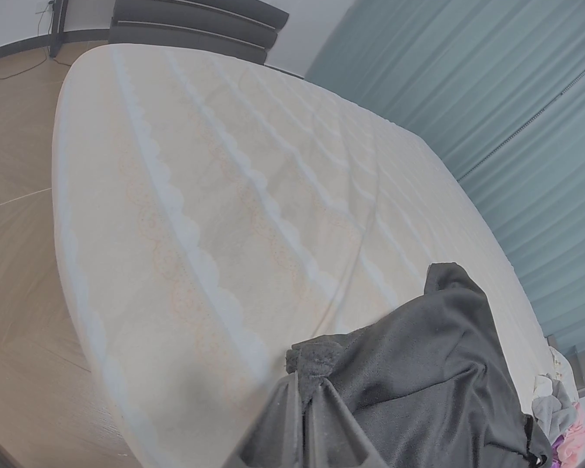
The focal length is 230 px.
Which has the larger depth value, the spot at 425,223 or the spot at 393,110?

The more distant is the spot at 393,110.

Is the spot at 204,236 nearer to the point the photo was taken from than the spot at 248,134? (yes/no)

Yes

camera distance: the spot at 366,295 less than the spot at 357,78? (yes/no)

Yes

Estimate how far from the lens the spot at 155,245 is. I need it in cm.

Depth: 12.9 centimeters.

